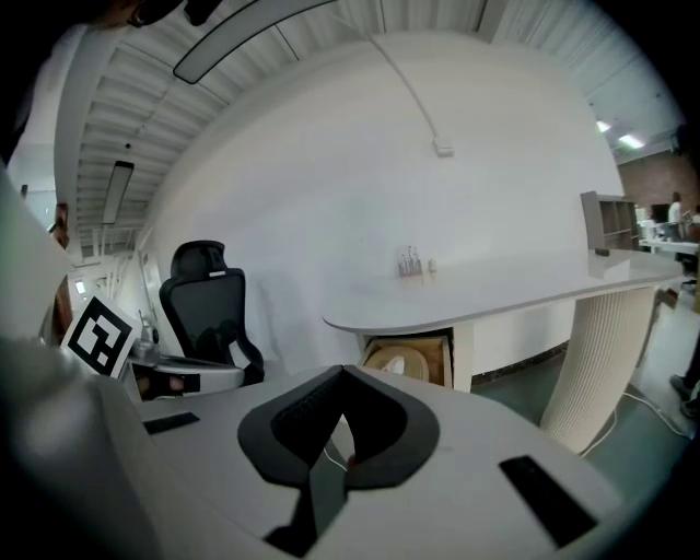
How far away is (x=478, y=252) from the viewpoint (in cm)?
65.1

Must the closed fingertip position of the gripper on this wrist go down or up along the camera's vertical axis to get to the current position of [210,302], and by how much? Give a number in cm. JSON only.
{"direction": "down", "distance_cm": 4.3}

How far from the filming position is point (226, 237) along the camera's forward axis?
100.9 cm

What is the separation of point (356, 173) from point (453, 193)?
47.5 cm

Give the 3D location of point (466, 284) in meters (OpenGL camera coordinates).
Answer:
(0.309, -0.007, -0.382)

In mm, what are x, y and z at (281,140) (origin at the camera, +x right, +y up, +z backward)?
(-409, 862, -783)

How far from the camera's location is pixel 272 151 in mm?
810

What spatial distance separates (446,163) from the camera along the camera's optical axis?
617 millimetres

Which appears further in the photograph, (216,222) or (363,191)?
(216,222)

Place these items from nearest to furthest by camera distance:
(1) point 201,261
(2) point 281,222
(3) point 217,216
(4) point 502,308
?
(4) point 502,308, (1) point 201,261, (2) point 281,222, (3) point 217,216

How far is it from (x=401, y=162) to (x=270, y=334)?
4.189ft

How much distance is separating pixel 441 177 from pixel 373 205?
1.154 feet

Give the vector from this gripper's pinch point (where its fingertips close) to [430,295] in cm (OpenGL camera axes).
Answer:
(20.9, 1.9, -27.9)

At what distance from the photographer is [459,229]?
658 millimetres

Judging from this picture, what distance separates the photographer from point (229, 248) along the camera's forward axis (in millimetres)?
1020

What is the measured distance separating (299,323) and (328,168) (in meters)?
0.883

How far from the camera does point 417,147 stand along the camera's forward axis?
636mm

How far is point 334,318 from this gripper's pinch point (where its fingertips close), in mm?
301

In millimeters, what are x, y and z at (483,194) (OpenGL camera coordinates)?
(635, 415, -596)

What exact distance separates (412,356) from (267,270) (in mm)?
918

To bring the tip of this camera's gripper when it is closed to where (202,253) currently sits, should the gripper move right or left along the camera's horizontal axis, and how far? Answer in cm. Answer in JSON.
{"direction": "left", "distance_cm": 65.6}

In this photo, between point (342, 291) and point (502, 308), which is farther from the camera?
point (342, 291)

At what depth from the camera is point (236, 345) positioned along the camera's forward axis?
74.5cm

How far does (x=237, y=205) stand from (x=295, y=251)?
0.579 m

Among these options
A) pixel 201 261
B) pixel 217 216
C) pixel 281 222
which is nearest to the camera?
pixel 201 261

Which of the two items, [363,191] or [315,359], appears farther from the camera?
[315,359]

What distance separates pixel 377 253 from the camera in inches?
30.58
